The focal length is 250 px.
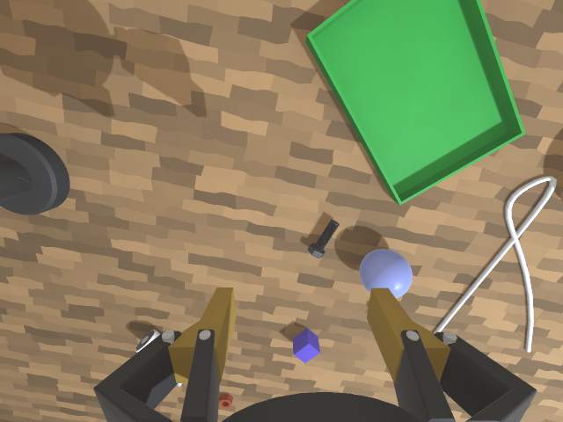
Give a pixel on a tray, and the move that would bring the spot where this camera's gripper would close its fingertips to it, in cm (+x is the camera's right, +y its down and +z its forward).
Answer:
[418, 87], offset (12.4, -17.3, 10.9)

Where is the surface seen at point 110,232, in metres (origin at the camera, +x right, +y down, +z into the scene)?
(-0.214, 0.027, 0.308)

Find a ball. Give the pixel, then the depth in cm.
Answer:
(386, 272), 26.1 cm

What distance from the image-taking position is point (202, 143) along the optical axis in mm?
269

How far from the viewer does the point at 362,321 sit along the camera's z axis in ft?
1.139

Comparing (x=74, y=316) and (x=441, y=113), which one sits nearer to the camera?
(x=441, y=113)

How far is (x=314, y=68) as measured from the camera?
24.3cm

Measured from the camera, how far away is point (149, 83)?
250 millimetres

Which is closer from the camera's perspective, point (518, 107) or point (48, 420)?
point (518, 107)

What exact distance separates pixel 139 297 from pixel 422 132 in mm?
408

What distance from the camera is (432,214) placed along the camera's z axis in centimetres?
29.2

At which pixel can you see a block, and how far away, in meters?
(305,345), 0.329 meters

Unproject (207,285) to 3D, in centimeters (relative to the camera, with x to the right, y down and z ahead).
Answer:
(-10.0, 10.0, 33.2)

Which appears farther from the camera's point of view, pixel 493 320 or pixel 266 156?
pixel 493 320

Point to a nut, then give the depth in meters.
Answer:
(225, 401), 0.394 meters

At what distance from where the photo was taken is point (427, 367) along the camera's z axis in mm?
87

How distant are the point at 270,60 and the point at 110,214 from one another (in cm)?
25.6

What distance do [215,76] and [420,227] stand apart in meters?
0.284

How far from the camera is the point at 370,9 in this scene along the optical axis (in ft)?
0.732

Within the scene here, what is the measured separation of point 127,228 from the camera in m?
0.306

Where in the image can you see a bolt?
(323, 240)

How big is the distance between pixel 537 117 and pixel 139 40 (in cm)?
40.7
